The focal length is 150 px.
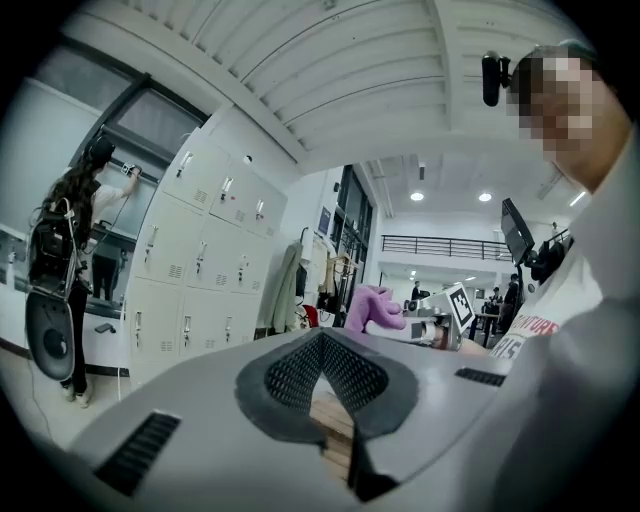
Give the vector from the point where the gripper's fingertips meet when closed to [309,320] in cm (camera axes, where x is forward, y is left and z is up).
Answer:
(192.0, 17.1, -86.9)

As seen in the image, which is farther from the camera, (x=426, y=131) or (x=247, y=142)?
(x=247, y=142)

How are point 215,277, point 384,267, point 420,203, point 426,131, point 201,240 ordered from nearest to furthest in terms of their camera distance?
point 201,240, point 215,277, point 426,131, point 420,203, point 384,267

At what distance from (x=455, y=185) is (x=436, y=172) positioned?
102.2 centimetres

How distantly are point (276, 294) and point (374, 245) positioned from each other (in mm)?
5325

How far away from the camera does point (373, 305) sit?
0.17 metres

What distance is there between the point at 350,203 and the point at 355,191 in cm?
72.3

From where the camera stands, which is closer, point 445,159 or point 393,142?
point 393,142

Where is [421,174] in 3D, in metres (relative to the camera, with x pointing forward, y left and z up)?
(4.054, -3.280, 2.650)

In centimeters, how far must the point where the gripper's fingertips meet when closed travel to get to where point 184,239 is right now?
98.5

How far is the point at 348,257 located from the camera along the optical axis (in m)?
1.89

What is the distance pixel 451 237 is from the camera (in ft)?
17.80

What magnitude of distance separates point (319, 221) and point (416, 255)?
558.0 centimetres

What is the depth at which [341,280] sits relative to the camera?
76.17 inches

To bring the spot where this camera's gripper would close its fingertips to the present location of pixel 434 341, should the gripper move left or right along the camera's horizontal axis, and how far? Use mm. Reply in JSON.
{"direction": "right", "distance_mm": 150}

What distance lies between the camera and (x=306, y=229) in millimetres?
2029

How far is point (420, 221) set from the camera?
6.23 metres

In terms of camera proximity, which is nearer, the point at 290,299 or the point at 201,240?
the point at 201,240

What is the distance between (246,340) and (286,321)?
1.935 ft

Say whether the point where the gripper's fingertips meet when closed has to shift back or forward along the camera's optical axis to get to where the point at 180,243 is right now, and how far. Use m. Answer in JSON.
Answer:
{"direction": "forward", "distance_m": 0.558}

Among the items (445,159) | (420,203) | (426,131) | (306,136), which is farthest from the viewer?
(420,203)

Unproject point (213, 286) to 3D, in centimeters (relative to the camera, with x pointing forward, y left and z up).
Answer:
(85.8, 70.5, -20.4)

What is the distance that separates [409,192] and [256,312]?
22.109 ft

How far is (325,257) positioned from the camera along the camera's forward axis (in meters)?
2.08

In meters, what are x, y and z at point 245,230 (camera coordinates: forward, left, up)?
(1.038, 0.557, 0.184)

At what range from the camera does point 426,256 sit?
592.7 cm

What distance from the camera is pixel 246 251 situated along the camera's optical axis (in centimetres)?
106.4
